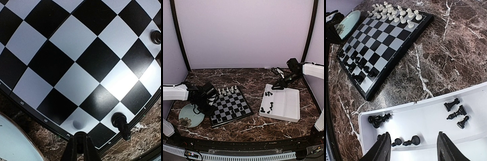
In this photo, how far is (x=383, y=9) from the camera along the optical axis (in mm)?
353

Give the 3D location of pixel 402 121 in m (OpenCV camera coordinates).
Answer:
(-0.009, 0.084, 0.226)

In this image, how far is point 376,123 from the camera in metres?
0.233

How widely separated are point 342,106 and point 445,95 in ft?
1.023

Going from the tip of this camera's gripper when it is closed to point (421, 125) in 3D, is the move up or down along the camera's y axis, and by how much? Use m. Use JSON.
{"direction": "down", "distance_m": 0.035}

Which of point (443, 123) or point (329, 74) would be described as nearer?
point (443, 123)

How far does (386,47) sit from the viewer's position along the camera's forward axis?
293 millimetres

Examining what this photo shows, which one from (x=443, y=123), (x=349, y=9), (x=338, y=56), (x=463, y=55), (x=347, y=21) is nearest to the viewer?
(x=443, y=123)

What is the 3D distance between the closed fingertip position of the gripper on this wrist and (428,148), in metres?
0.102

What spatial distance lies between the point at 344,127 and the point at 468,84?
0.348 m

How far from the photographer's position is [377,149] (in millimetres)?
68

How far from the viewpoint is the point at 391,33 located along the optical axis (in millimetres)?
303

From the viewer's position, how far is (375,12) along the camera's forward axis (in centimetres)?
39.3

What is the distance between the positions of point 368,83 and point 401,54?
0.111 meters

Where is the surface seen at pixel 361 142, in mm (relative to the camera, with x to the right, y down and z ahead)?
(-97, 130, 209)

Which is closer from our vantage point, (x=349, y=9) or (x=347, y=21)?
(x=347, y=21)

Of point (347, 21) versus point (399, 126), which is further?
point (347, 21)

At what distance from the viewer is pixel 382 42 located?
1.006 ft

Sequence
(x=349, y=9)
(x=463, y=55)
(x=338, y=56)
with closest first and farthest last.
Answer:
(x=463, y=55) < (x=338, y=56) < (x=349, y=9)

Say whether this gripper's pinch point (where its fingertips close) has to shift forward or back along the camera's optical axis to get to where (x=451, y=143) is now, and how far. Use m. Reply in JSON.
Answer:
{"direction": "back", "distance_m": 0.021}

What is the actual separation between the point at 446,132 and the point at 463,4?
1.127ft

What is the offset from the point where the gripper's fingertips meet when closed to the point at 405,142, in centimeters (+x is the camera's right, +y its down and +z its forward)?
(-0.9, 6.9, 10.9)

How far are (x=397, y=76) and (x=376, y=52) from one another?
94mm

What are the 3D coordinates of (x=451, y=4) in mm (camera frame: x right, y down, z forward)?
(133, -232, 277)

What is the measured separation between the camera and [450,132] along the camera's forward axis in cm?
18.3

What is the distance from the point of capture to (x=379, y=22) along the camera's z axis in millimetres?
348

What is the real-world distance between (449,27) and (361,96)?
0.295 meters
